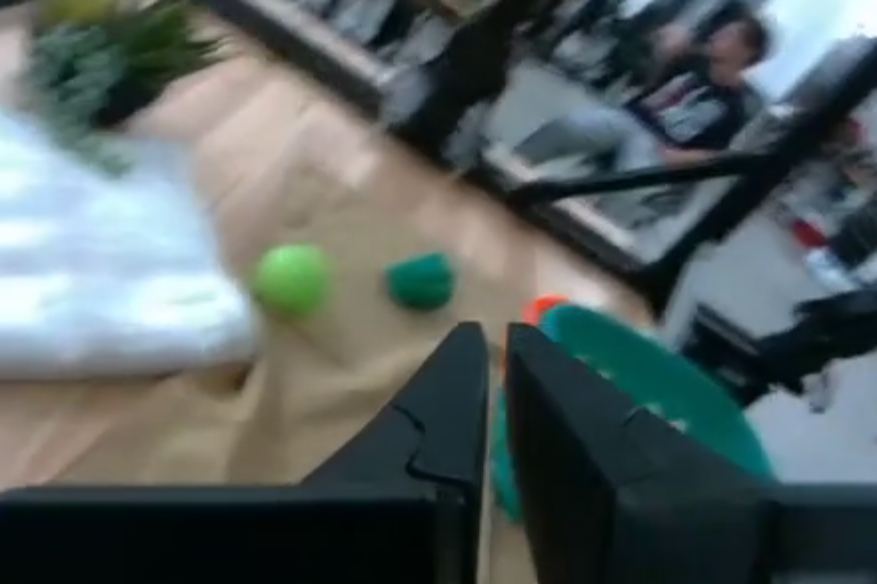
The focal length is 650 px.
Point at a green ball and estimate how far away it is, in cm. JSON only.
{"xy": [292, 271], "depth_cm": 43.0}
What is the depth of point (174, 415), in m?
0.333
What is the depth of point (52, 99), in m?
0.427
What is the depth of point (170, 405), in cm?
33.6
